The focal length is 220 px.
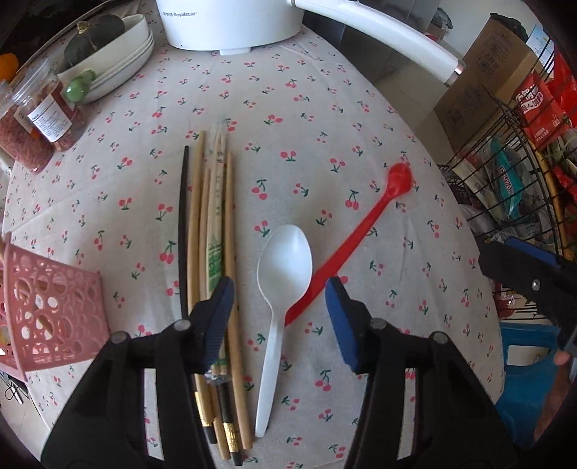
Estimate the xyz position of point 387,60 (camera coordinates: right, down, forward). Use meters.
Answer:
(0.398, -0.608, 0.567)

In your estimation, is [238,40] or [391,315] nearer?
[391,315]

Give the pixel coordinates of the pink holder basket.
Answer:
(53, 310)

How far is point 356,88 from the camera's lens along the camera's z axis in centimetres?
22.3

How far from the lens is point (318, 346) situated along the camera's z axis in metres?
0.14

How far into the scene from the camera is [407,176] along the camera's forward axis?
0.18 metres

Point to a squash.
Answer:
(94, 37)

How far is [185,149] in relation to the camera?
0.18m

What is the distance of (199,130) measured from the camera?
0.18m

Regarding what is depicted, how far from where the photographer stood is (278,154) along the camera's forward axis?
0.18 m

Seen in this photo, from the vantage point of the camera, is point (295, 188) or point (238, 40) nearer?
point (295, 188)

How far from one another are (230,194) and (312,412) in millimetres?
177

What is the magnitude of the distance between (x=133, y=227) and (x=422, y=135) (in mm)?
874

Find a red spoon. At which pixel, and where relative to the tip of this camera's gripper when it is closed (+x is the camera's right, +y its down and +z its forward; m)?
(361, 238), offset (0.064, -0.026, 0.034)

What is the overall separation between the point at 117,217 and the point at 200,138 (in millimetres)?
102

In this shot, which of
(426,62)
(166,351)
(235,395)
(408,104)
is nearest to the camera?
(166,351)

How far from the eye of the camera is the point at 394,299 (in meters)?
0.15

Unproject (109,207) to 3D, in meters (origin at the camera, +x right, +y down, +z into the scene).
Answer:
(-0.151, -0.017, 0.155)

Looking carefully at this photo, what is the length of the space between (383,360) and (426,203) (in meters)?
0.17

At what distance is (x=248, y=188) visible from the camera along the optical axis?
17.1 centimetres

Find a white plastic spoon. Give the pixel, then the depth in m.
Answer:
(284, 274), 0.141 m
